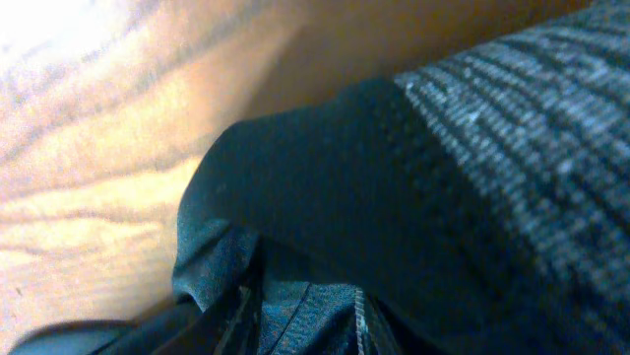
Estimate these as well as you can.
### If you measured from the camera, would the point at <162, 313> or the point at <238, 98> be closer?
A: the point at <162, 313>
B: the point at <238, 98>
B

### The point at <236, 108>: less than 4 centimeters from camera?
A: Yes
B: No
B

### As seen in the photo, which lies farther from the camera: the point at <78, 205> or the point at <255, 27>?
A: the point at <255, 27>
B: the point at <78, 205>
B

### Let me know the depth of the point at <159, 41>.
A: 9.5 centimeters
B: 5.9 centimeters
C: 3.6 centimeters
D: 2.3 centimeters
A

